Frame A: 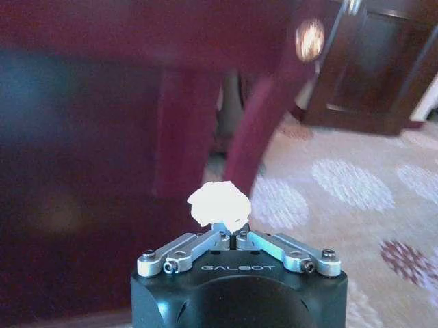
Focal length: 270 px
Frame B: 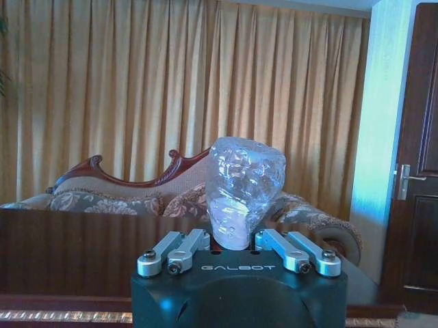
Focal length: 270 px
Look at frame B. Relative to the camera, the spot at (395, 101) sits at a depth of 184.5 centimetres.
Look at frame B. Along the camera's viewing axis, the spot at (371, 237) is 199.6 centimetres out.
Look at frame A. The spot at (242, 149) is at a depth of 52.2 centimetres.
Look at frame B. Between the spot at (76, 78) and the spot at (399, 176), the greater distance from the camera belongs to the spot at (76, 78).
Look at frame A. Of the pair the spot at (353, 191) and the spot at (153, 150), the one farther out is the spot at (353, 191).
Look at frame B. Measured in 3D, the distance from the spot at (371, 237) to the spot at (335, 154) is 96.0 centimetres.
